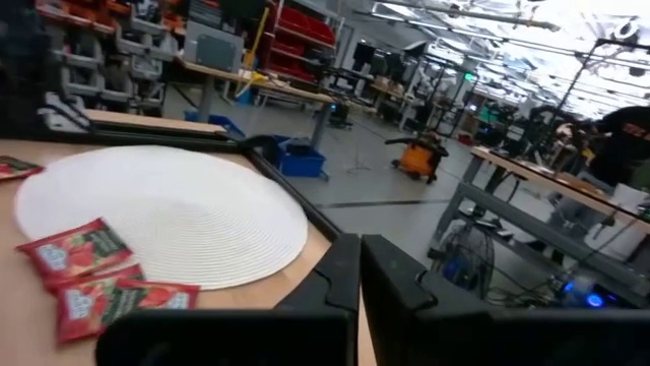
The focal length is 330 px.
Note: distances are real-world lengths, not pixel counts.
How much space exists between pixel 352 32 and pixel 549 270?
4.597 metres

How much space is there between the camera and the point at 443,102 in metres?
5.092

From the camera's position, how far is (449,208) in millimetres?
2749

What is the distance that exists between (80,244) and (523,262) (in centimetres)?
299.9

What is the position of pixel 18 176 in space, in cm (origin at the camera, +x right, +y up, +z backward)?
(-38.1, 1.0, -39.9)

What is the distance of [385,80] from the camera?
5092mm

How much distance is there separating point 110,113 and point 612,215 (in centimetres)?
250.8

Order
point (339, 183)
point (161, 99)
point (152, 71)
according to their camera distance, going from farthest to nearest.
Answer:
point (339, 183)
point (161, 99)
point (152, 71)

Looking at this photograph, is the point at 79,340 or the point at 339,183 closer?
the point at 79,340

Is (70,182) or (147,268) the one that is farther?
(70,182)

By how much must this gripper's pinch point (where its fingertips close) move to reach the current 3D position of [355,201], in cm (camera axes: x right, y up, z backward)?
(25.2, -13.7, -286.1)

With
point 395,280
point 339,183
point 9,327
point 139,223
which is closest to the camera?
point 395,280

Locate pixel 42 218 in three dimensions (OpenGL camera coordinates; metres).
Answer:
(-0.309, -0.036, -0.350)

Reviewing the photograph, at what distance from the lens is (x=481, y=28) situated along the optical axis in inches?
195.88

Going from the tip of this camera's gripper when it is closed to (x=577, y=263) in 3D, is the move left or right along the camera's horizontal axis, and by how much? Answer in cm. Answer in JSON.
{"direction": "right", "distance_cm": 149.9}

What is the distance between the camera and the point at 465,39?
5.078 m

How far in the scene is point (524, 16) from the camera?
15.214 feet

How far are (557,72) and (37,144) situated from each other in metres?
5.704

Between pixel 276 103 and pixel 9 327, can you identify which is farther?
pixel 276 103

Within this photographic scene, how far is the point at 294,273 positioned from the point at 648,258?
97.59 inches

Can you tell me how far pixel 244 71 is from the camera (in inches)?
92.74

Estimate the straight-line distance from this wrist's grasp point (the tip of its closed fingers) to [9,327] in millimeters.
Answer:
298

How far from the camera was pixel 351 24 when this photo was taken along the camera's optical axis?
5476 mm

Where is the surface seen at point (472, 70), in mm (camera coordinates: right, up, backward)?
(2220, 1734, -4951)

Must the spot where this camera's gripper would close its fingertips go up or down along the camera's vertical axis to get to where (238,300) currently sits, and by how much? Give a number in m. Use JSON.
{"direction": "down", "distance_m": 0.103}

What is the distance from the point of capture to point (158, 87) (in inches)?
80.69

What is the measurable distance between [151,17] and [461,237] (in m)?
2.192
